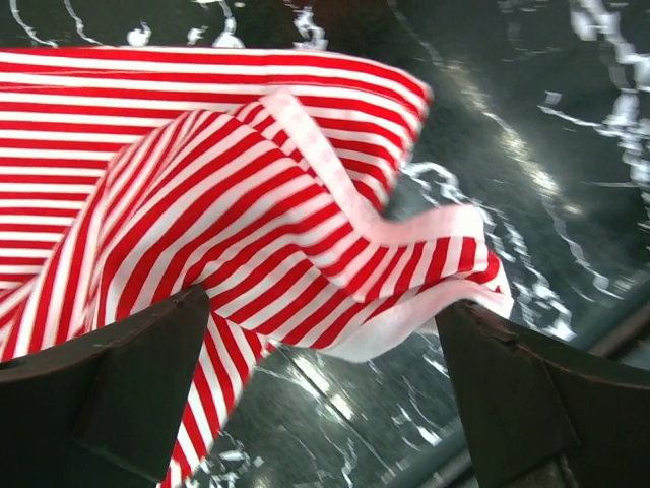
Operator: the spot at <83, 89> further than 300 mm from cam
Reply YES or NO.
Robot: NO
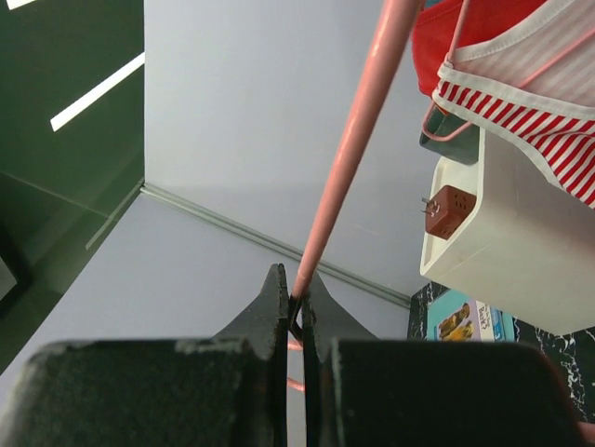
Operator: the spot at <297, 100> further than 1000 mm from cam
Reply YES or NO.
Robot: NO
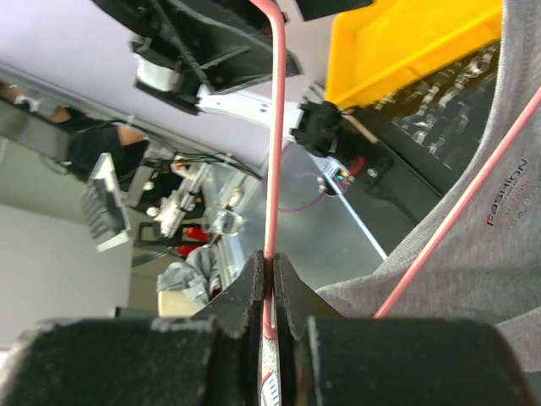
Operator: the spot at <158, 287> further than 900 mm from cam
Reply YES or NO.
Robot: YES
